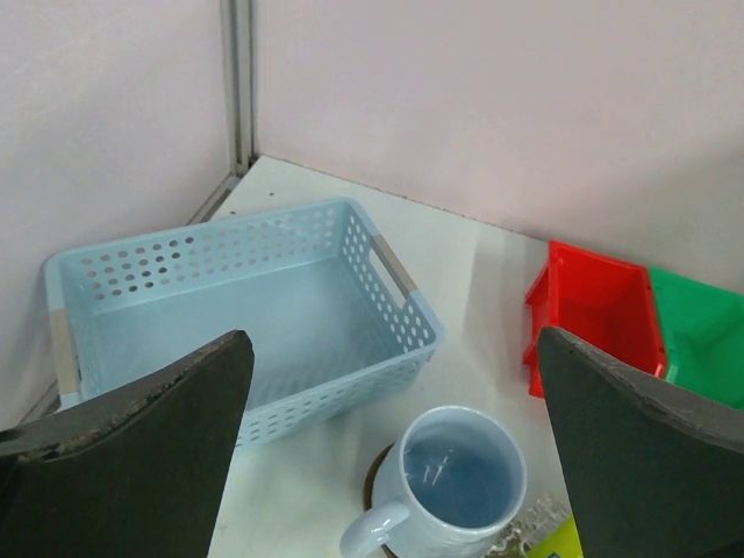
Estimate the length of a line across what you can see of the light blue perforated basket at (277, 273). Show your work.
Real size ≈ 30.4 cm
Edges: (56, 362), (424, 300)
Size in the image = √((424 - 56)² + (362 - 300)²) = 373 px
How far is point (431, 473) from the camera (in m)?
0.417
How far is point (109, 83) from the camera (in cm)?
44.1
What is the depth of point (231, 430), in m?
0.133
